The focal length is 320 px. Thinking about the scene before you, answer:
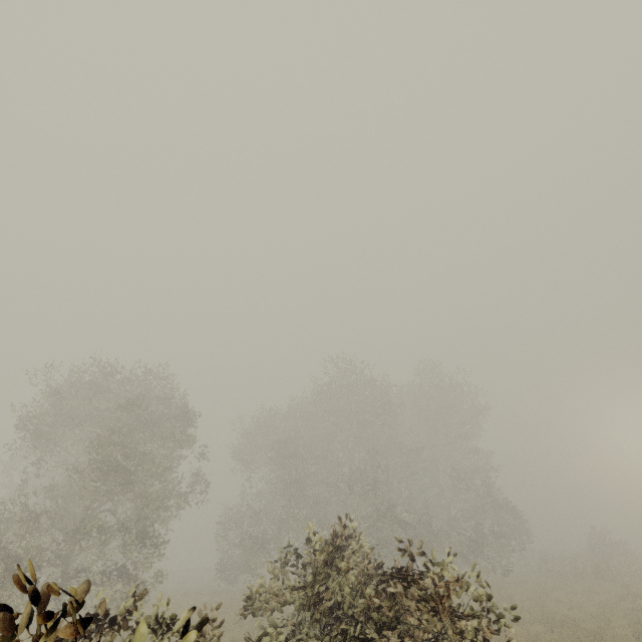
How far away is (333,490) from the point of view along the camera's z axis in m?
24.6

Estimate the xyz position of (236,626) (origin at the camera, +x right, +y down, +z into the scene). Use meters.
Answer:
(-3.67, 13.22, 13.89)

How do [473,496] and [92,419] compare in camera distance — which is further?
[473,496]

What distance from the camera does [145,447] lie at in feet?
49.9

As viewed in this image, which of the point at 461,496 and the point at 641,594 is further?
the point at 461,496

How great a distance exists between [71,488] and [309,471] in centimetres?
1604

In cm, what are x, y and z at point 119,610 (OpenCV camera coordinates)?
(-231, 332, 368)

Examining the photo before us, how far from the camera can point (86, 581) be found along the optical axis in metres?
1.39

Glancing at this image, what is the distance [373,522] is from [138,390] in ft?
54.6

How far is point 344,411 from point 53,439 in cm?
1932

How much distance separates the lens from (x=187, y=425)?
17.0m

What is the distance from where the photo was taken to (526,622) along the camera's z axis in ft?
44.4

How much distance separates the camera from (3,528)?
13.2m

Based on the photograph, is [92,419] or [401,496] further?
[401,496]

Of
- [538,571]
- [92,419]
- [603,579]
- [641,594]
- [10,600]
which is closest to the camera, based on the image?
[10,600]

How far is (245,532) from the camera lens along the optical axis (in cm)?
2502

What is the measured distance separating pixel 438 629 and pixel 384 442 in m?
25.0

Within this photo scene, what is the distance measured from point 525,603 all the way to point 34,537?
76.1ft

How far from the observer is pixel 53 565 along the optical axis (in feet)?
44.7

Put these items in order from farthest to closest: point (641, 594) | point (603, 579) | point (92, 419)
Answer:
point (603, 579), point (641, 594), point (92, 419)

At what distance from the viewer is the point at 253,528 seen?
24453mm

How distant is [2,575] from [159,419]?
23.4 ft
